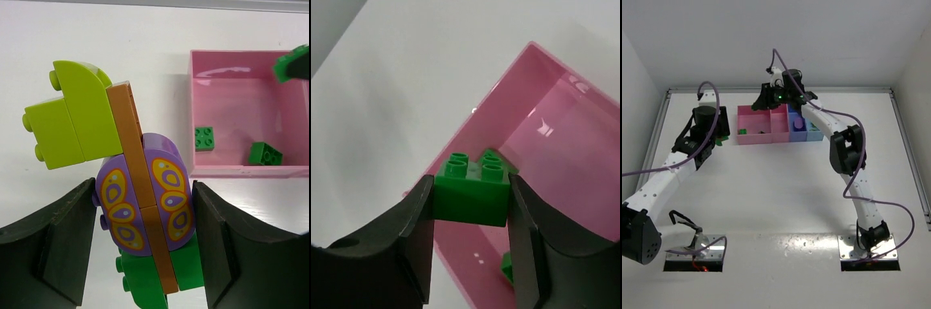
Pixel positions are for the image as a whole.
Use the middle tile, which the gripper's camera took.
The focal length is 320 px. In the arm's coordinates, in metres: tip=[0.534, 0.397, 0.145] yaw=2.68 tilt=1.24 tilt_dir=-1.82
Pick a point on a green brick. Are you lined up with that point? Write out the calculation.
Green brick: at (474, 194)
Where the gripper would land if it went straight down: (471, 181)
Offset right in the image ≈ 0.012 m
Offset up in the image ≈ -0.010 m
Image right, in the arm's axes = (cos(yaw), sin(yaw)) = (cos(2.68), sin(2.68)) = (-0.895, 0.445)
Image up, in the arm's axes = (-sin(yaw), cos(yaw)) = (-0.445, -0.895)
Move = offset right × image right + offset up × image up = 0.012 × (-0.895, 0.445) + (-0.010) × (-0.445, -0.895) = (-0.006, 0.014) m
Target = tip + move = (0.534, 0.397) + (-0.006, 0.014) = (0.528, 0.411) m
Distance to move = √((-0.006)² + 0.014²) = 0.015 m
Lined up (within 0.02 m)? 0.015 < 0.02, so yes
